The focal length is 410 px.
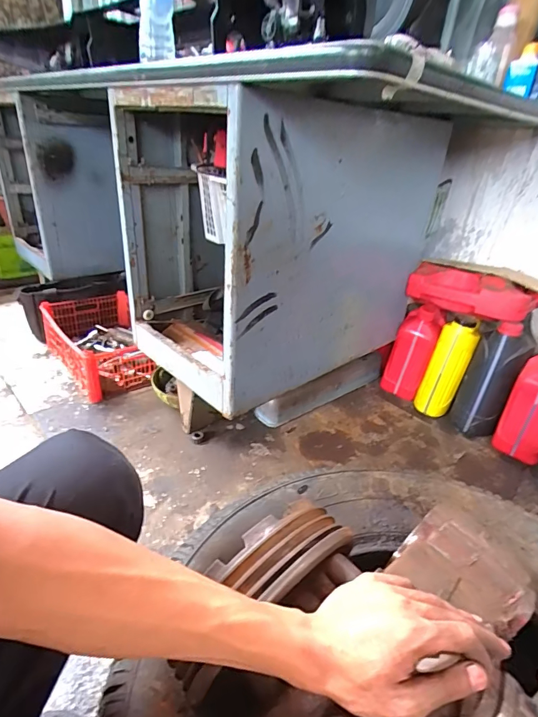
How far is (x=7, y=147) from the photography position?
1.50m

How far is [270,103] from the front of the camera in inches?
22.83

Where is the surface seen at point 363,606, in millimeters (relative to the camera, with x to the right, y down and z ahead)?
(75, 197, 323)

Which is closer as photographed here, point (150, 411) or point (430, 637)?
point (430, 637)

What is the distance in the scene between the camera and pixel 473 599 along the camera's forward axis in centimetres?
42.5

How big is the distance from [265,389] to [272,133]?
47.0cm

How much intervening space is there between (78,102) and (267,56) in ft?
3.19

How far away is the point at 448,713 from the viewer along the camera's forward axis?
0.30 m

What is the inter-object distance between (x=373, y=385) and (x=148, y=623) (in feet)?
3.58

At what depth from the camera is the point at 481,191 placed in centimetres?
106.9

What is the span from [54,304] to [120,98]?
0.72m

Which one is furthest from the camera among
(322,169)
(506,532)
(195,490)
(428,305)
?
(428,305)

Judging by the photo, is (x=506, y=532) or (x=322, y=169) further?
(x=322, y=169)

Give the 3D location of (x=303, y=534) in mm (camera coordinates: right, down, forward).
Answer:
(33, 171, 393)

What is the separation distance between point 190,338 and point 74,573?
2.610ft

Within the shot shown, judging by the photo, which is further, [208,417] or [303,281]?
[208,417]

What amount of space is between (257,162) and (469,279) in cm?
66.0

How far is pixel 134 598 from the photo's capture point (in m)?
0.27

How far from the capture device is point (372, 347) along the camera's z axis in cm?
108.0

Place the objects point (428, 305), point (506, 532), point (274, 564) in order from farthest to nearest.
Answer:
point (428, 305) → point (506, 532) → point (274, 564)

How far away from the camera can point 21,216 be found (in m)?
1.61

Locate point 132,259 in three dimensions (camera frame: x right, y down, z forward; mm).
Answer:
(-312, -226, 928)

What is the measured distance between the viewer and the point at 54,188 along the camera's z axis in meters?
1.33
